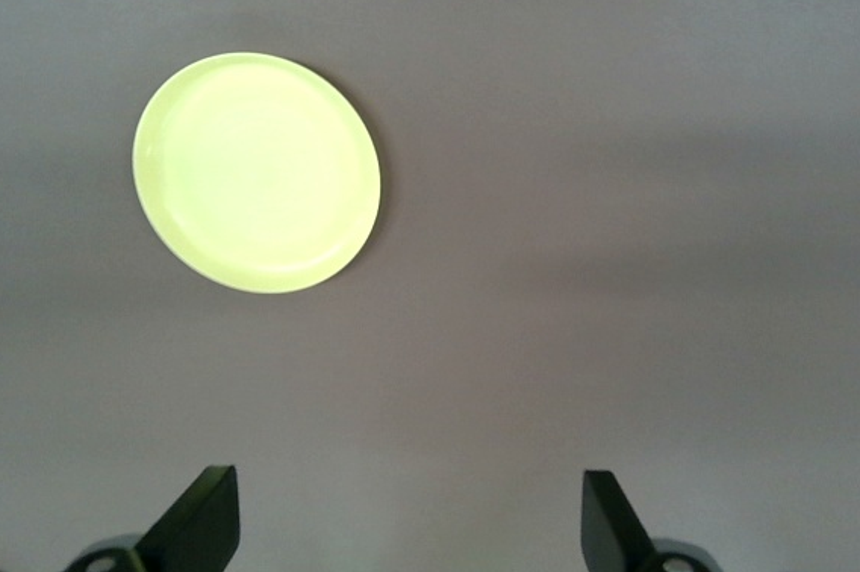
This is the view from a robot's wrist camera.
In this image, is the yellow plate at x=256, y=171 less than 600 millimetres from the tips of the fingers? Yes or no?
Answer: yes
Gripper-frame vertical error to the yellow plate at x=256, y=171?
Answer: up: 103 millimetres
